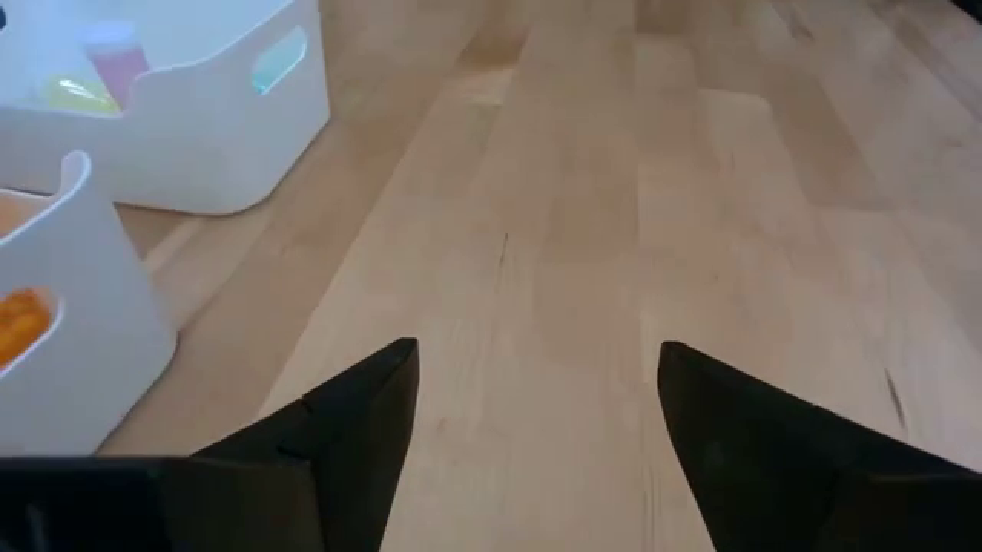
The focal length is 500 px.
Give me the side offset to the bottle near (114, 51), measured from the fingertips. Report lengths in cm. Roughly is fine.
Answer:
The off-center distance of the bottle near (114, 51) from the gripper centerline is 20 cm left.
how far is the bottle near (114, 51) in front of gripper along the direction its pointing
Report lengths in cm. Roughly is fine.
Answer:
In the pointing direction, the distance still to close between the jaws and the bottle near (114, 51) is 18 cm.
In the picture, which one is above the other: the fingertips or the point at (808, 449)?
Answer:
The fingertips appear above the point at (808, 449) in the picture.
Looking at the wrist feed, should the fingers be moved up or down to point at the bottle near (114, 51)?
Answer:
For the jaws to point directly at the bottle near (114, 51), the camera frame direction is up.
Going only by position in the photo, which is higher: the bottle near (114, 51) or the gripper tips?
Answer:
The bottle near (114, 51) is higher in the photo.
